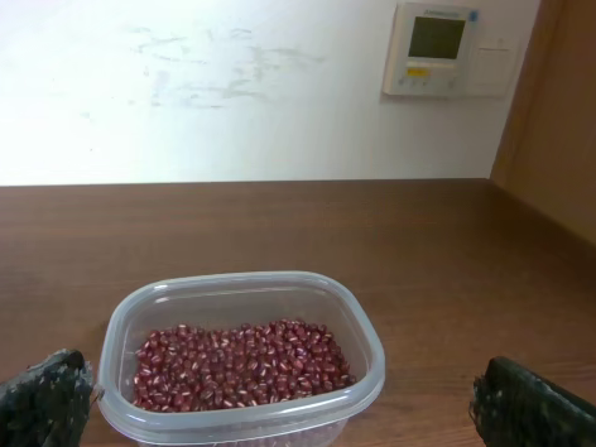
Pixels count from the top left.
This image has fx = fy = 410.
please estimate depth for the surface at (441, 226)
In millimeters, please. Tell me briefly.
I'd say 562 millimetres.

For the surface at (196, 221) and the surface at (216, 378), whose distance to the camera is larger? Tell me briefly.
It's the surface at (196, 221).

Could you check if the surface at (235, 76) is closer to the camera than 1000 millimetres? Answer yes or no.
yes

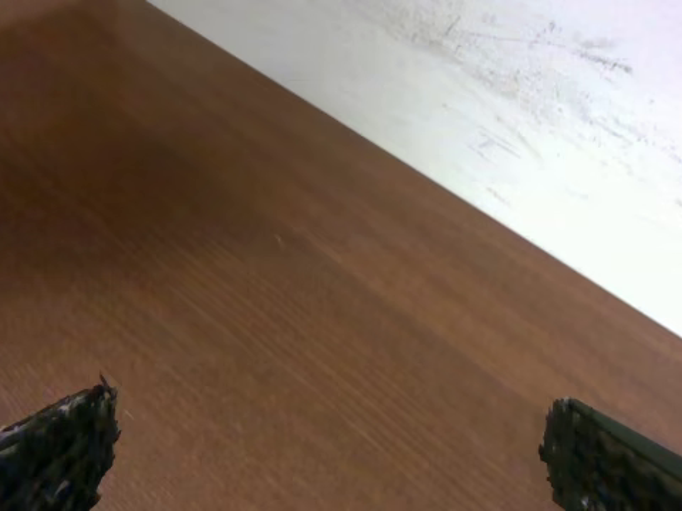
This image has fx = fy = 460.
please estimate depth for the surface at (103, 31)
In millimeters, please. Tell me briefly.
I'd say 517 millimetres.

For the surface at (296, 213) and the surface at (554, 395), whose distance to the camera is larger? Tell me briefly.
It's the surface at (296, 213).

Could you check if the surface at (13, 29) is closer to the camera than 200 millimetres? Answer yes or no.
no

